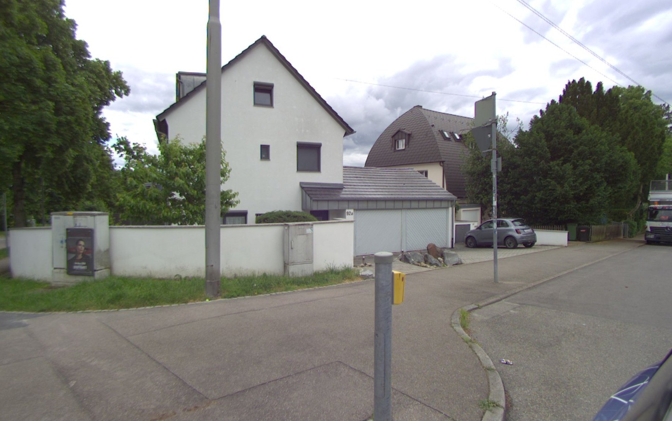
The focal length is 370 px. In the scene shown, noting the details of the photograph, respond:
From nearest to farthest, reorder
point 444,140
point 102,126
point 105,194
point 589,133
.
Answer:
point 589,133
point 102,126
point 444,140
point 105,194

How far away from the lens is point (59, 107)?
11338mm

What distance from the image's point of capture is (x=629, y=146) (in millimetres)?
25819

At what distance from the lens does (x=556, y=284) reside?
8.52 meters

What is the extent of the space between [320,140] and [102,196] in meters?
30.4

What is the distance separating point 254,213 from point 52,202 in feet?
74.4

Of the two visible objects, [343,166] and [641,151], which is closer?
[343,166]

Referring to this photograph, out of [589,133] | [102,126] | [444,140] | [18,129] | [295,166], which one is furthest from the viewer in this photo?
[444,140]

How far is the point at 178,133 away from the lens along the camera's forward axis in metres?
10.3

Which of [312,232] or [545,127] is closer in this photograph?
[312,232]

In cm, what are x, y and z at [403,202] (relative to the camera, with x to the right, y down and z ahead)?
(333, -39, 1848)

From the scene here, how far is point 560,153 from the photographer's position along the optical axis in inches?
992

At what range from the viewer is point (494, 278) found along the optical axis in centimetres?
873

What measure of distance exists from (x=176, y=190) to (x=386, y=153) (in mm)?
26227

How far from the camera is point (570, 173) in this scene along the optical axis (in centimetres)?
2156

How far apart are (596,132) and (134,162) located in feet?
80.9

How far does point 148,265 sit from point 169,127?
347 inches

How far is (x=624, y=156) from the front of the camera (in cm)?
2174

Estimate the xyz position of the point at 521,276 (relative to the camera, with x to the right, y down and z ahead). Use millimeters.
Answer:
(4564, 1552, 9315)

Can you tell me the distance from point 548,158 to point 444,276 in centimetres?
1863

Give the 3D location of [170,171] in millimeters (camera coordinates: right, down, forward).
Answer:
(-4267, -970, 9455)

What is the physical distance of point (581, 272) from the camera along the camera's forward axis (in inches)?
414
